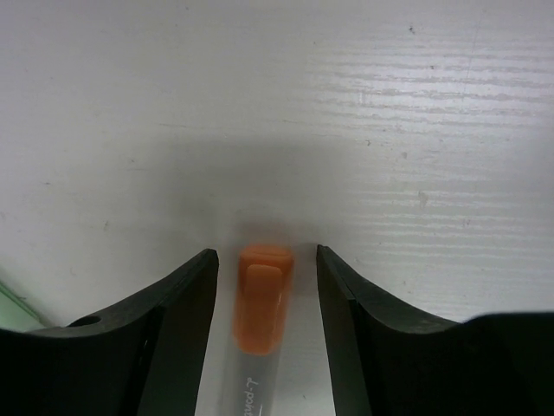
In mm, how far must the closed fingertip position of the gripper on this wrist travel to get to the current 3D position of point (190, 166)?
51

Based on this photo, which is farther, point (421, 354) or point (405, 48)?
point (405, 48)

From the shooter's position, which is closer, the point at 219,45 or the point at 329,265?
the point at 329,265

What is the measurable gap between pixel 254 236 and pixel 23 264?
0.395 ft

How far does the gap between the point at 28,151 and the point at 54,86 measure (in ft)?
0.110

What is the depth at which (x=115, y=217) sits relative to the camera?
160mm

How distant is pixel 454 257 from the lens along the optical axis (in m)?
0.146

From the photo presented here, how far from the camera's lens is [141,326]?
0.071m

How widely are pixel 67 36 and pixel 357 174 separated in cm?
13.8

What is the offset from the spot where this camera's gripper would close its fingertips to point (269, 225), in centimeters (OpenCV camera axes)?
(0.1, -1.2, 0.3)

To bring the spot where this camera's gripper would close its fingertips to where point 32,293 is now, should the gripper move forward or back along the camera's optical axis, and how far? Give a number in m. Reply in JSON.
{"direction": "forward", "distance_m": 0.025}

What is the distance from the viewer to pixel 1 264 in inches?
6.80

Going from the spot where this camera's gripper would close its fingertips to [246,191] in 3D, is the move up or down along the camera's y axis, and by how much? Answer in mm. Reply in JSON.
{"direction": "up", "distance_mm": 28}

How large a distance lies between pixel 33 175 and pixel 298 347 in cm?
15.0

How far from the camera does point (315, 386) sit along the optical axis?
166 millimetres

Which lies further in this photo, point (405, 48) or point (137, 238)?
point (137, 238)

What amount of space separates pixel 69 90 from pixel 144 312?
0.122 meters

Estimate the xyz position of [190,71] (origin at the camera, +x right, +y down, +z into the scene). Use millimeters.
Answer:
(-37, -58, 143)

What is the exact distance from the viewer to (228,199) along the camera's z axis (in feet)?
0.499

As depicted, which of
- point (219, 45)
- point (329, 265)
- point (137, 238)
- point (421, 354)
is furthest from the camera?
point (137, 238)

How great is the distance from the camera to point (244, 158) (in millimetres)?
148

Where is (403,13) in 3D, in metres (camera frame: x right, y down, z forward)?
(0.048, -0.076, 0.130)

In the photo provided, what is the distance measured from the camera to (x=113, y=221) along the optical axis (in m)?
0.161

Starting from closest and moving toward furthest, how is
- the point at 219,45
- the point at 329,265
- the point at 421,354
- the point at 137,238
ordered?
the point at 421,354 → the point at 329,265 → the point at 219,45 → the point at 137,238

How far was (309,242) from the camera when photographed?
152mm

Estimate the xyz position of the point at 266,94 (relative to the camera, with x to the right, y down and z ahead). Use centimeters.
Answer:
(-0.5, -4.8, 14.2)

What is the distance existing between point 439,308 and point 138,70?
16.7cm
